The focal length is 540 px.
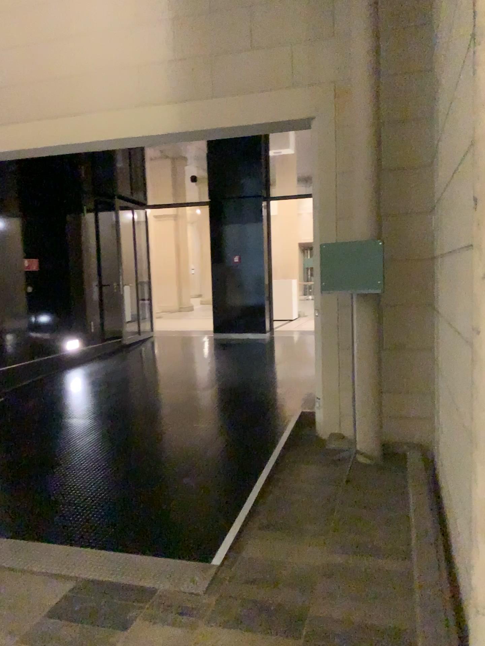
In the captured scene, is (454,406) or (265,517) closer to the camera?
(454,406)

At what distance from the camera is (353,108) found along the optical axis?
13.9ft

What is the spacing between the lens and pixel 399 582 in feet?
8.77

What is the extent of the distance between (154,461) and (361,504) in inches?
63.9

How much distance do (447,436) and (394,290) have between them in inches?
86.0

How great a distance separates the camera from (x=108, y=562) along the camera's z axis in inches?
116

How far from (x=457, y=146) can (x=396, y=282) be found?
2.35 meters

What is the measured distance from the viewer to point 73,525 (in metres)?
3.32

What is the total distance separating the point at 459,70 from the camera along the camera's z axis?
2.40m

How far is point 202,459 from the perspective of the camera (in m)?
4.28

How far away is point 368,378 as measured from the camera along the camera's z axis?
14.5 feet

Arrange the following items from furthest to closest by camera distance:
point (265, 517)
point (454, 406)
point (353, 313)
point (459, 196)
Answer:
point (353, 313), point (265, 517), point (454, 406), point (459, 196)

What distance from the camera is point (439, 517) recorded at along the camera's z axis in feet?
10.4

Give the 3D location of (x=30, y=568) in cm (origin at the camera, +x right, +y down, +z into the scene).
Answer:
(-115, 133, 291)

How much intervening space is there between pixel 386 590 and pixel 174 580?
1.07 m

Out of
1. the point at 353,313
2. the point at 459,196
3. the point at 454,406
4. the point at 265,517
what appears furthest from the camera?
the point at 353,313

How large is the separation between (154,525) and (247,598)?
0.92 metres

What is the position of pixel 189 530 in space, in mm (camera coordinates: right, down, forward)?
(-328, 1268, 3268)

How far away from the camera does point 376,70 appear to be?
13.8ft

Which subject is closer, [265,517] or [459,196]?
[459,196]

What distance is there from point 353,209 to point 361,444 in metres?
1.93

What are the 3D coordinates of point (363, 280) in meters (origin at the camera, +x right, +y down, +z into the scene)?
(0.92, -0.32, 4.14)
